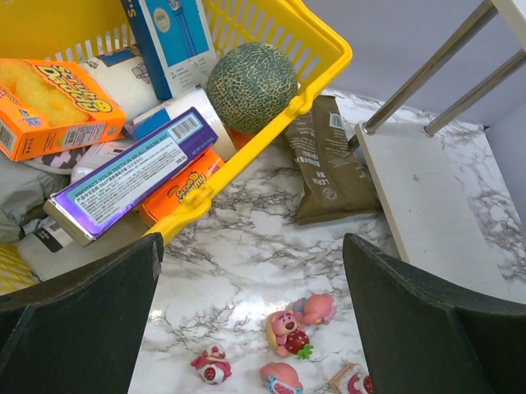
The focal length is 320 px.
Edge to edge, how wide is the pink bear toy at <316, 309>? 4.0 centimetres
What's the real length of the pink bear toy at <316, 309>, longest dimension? 6.2 centimetres
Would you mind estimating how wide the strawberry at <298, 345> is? 3.8 centimetres
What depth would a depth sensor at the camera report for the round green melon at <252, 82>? 38.1 centimetres
